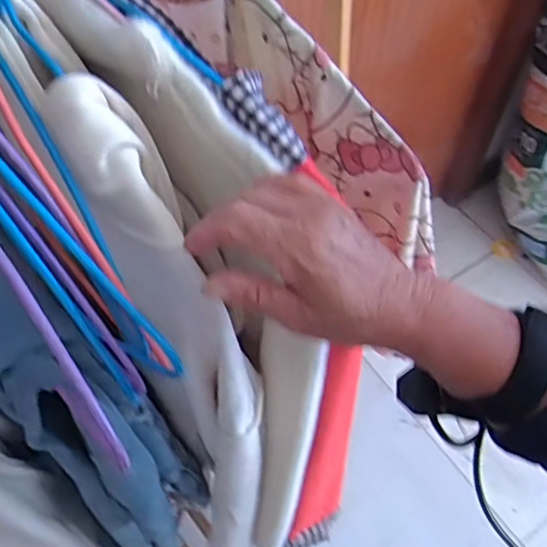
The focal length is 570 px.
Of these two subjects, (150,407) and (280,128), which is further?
(150,407)

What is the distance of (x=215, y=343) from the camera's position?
0.374 m

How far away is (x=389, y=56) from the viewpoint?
1.167 m

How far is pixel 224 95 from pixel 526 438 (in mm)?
271

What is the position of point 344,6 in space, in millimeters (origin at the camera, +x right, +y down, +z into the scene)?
(61, -226, 475)

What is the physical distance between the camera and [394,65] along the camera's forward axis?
1.200 metres

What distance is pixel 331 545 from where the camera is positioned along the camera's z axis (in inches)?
46.53

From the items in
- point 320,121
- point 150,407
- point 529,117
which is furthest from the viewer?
point 529,117

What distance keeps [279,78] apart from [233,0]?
61 millimetres

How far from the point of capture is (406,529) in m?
1.190

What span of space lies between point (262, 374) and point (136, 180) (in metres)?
0.210

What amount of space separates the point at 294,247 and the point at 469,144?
1.385 metres

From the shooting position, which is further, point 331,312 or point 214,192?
point 214,192

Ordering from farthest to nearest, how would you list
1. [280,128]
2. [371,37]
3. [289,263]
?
[371,37] > [280,128] > [289,263]

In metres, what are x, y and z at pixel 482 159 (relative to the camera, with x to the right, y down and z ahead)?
(0.587, -0.321, 1.537)

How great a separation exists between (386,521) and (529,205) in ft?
2.933

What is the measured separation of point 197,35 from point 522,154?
1.166 meters

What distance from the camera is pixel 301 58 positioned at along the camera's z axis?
39.0cm

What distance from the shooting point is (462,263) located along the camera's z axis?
1782 millimetres

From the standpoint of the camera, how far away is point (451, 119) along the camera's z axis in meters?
1.452

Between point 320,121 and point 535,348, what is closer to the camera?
point 535,348

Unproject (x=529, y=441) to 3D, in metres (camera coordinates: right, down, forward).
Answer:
(0.149, 0.098, 0.317)

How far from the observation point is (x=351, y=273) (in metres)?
0.284
